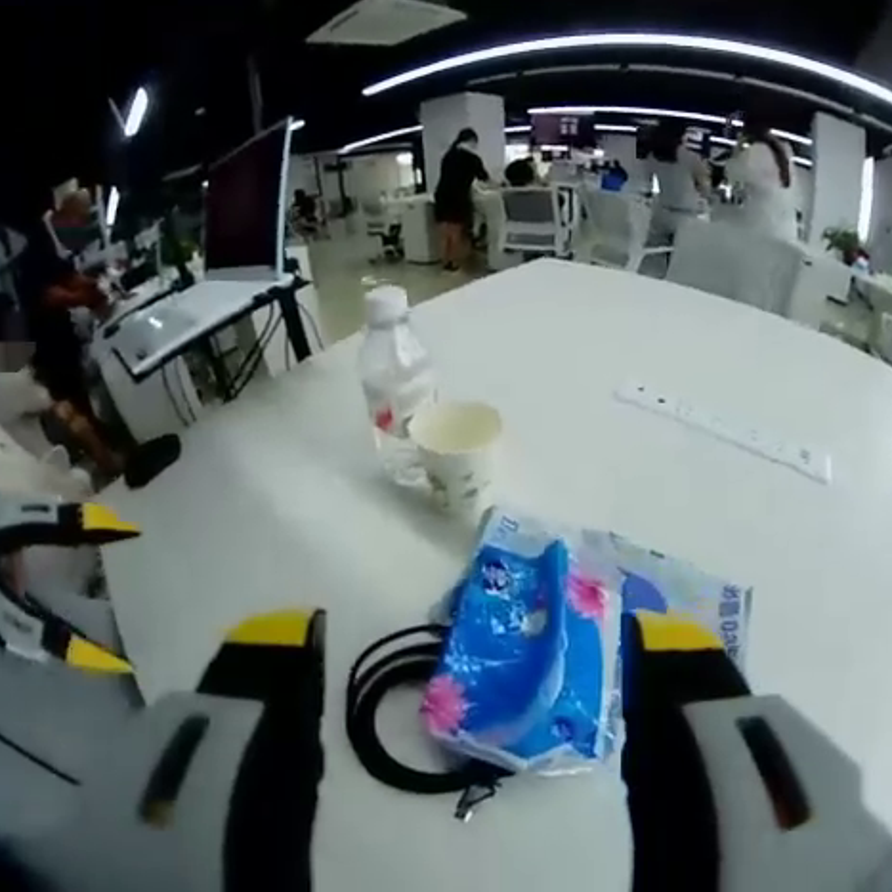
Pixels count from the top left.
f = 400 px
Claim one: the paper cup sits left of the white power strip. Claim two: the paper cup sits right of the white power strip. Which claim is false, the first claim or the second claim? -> the second claim
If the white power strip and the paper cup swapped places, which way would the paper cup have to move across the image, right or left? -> right
